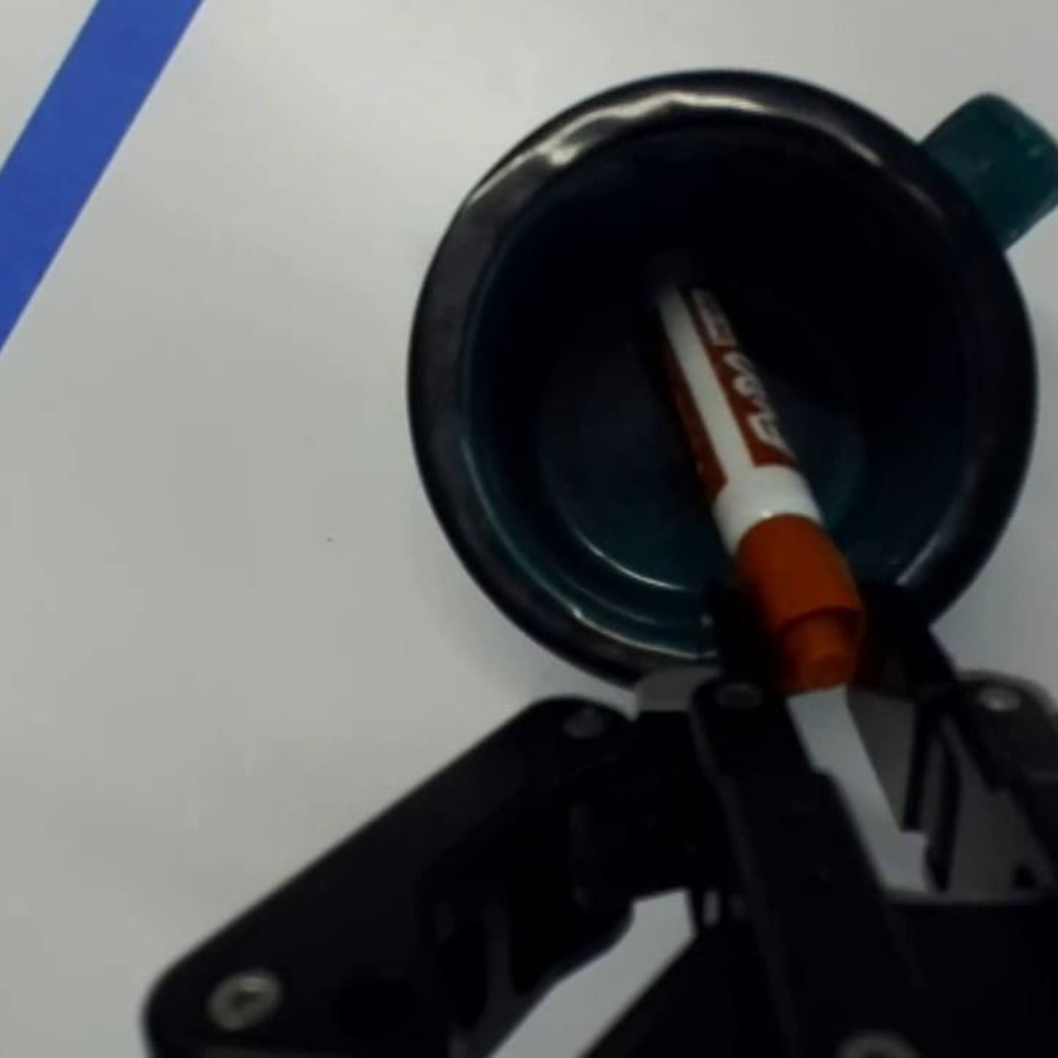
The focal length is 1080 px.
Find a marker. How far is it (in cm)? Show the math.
Position in the image: (756, 457)
Edges: (709, 507), (801, 472)
Span in the image = √((801 - 709)² + (507 - 472)²) = 98 px
True span ≈ 1.7 cm
Depth = focal length · true span / span in the image = 1080 · 1.7 / 98 = 18.7 cm
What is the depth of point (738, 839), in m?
0.10
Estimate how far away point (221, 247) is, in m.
0.27
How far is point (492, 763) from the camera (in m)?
0.11
